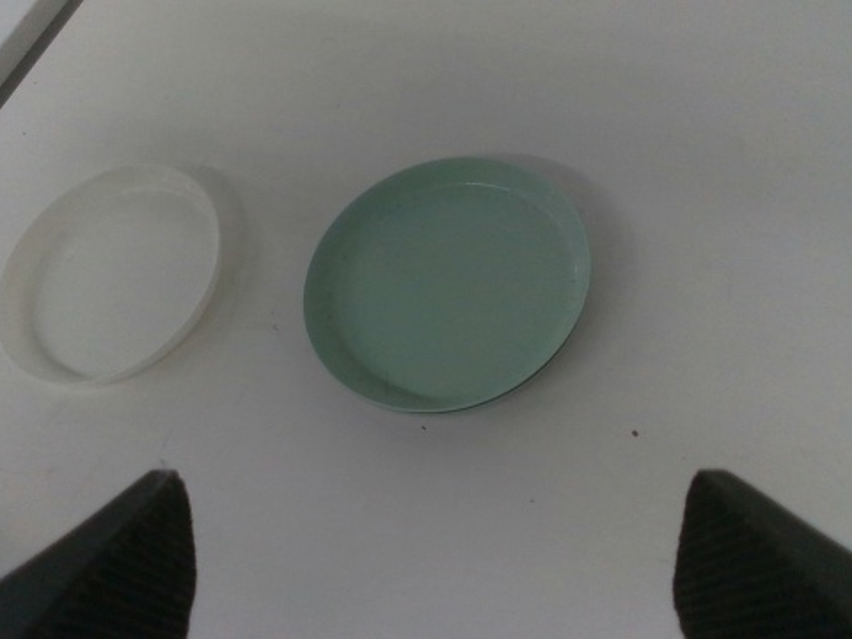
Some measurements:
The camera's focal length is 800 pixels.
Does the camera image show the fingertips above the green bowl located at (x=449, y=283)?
No
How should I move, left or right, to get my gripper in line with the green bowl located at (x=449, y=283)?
Right
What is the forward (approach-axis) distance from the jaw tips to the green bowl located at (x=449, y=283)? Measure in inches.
Approximately 16in
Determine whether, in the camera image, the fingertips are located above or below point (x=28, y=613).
Above
